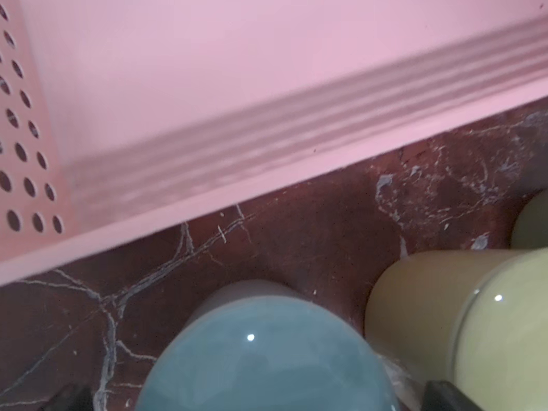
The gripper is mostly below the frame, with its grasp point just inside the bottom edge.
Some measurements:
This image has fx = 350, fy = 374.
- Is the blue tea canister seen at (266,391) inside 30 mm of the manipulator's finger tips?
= yes
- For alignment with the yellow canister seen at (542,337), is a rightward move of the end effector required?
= yes
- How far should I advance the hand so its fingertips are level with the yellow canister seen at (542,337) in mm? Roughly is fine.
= 14
